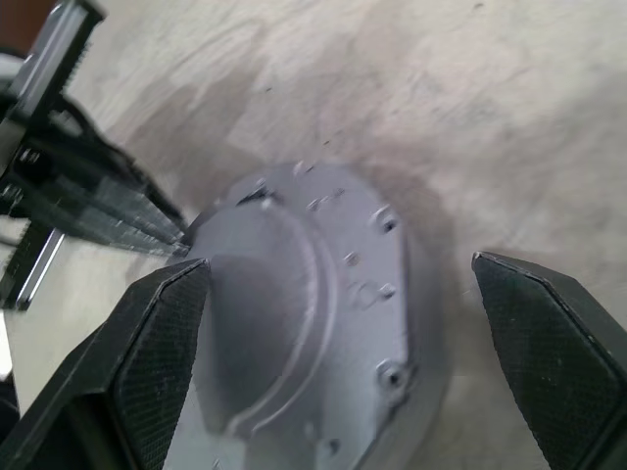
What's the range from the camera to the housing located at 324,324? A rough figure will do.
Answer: Depth: 84 millimetres.
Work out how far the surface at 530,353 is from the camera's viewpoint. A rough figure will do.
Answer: Maybe 74 millimetres.
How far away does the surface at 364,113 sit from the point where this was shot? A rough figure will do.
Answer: About 153 millimetres from the camera.
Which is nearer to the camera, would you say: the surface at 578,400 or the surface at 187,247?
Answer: Should be the surface at 578,400.
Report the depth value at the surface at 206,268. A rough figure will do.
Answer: I'd estimate 104 millimetres.
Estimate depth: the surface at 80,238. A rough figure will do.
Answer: Looks like 122 millimetres.
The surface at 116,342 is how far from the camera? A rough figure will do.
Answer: The camera is 61 millimetres from the surface at 116,342.
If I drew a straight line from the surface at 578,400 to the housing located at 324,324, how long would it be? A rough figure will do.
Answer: Just about 46 millimetres.
